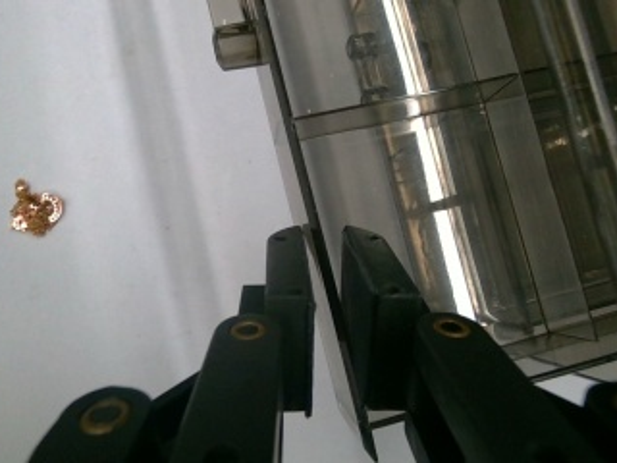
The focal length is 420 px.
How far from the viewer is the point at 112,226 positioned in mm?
176

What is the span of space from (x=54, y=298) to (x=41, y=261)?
0.02 metres

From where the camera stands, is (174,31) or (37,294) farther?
(174,31)

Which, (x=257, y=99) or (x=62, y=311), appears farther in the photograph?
(x=257, y=99)

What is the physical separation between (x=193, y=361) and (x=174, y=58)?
0.14 m

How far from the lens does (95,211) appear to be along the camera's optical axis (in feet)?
0.58

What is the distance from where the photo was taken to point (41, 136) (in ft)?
0.57

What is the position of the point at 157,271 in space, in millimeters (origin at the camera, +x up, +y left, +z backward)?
(-17, 66, -178)

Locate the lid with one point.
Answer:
(322, 290)

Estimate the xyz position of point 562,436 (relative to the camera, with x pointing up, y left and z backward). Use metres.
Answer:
(-0.024, -0.029, -0.050)

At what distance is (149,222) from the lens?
17.9 cm

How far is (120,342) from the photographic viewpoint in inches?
6.79

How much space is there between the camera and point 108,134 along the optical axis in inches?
7.08

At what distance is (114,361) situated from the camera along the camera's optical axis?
0.17 meters

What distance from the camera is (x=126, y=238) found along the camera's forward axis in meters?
0.18

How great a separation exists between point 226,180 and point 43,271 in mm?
86

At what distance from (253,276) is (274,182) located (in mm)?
44
